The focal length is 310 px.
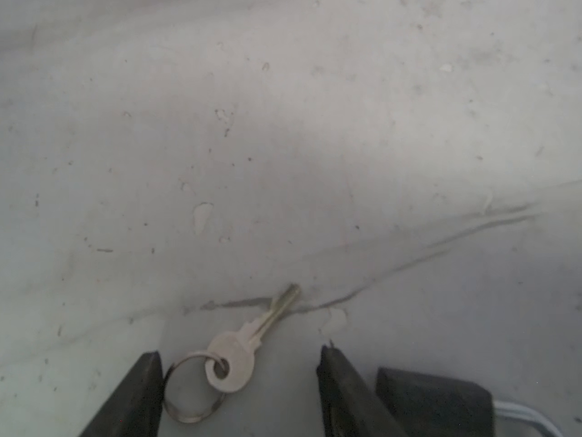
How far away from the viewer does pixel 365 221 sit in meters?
0.114

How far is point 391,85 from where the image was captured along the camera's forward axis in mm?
122

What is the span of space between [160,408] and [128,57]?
12.2 cm

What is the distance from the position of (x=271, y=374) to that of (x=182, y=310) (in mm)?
35

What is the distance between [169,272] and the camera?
10.4 centimetres

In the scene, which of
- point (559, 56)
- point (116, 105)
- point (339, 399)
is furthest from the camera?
point (559, 56)

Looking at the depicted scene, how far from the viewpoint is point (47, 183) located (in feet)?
0.338

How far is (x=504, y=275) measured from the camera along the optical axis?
0.381ft

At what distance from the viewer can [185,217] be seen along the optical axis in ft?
0.352

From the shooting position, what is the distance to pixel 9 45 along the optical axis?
0.355 ft

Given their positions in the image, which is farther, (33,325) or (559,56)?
(559,56)

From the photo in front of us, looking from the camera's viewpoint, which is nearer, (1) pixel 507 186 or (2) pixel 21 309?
(2) pixel 21 309

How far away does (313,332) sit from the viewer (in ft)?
0.351

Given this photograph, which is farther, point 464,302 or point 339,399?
point 464,302

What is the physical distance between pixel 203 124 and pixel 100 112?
0.140ft

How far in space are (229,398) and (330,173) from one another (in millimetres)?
79

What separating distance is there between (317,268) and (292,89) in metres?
0.064

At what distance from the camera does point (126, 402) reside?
7.1 centimetres

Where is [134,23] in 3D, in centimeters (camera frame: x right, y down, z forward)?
(-6.7, -7.8, 11.5)

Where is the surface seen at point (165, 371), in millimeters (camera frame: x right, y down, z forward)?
(-42, 47, 100)

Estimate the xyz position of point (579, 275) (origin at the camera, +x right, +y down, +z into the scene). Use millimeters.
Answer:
(91, 16, 119)

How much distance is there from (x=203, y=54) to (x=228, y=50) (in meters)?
0.011

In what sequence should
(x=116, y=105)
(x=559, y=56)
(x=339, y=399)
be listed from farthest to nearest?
(x=559, y=56)
(x=116, y=105)
(x=339, y=399)
